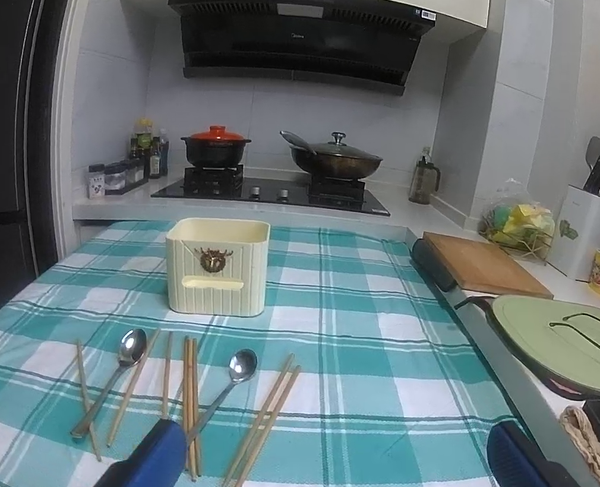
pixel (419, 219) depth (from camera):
112cm
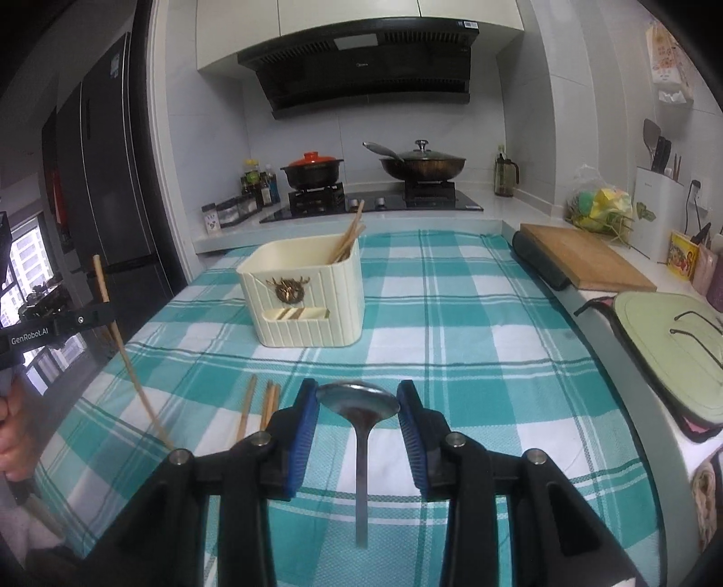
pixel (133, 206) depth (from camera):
74cm
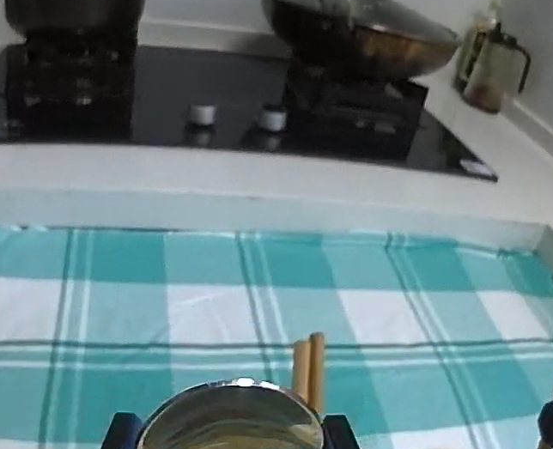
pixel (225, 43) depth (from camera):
100cm
